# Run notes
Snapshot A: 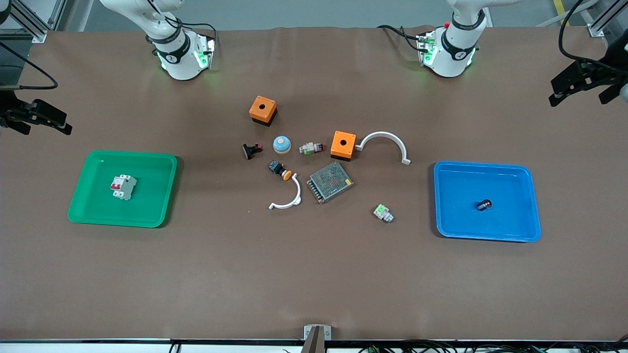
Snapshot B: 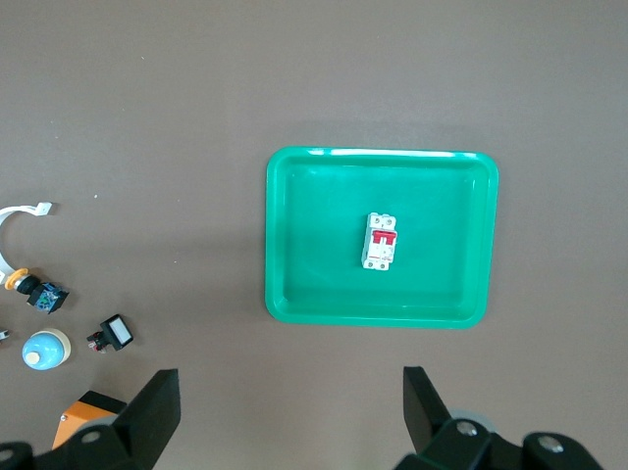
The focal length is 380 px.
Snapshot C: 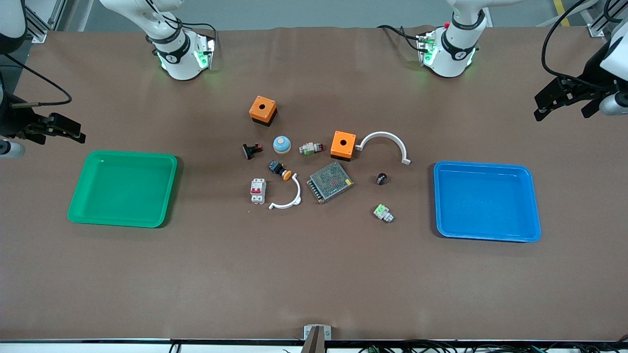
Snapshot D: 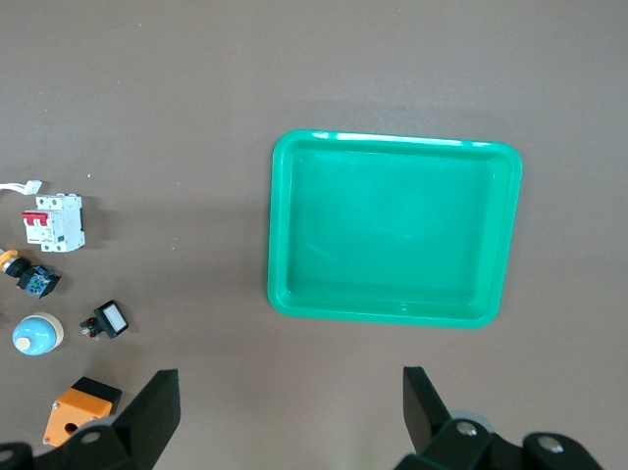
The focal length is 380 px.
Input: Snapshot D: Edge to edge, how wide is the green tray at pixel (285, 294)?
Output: 33.4 cm
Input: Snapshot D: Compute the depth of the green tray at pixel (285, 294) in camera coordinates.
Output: 56.0 cm
